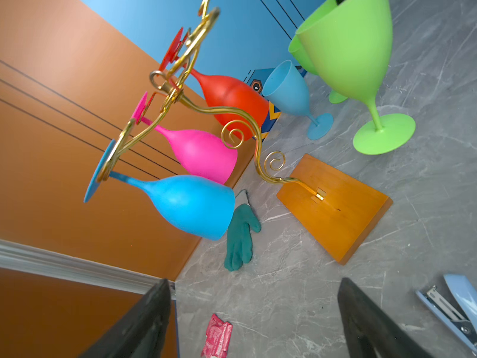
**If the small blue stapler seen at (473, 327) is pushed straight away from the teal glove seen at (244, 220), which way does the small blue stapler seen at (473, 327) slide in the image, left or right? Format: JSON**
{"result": "right"}

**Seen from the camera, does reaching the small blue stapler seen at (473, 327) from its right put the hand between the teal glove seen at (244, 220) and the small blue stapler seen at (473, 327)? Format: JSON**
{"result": "no"}

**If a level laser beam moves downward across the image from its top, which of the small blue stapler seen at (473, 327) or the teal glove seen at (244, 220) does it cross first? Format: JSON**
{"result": "the teal glove"}

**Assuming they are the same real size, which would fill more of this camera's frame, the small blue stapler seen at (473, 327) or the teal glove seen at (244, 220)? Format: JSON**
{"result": "the small blue stapler"}

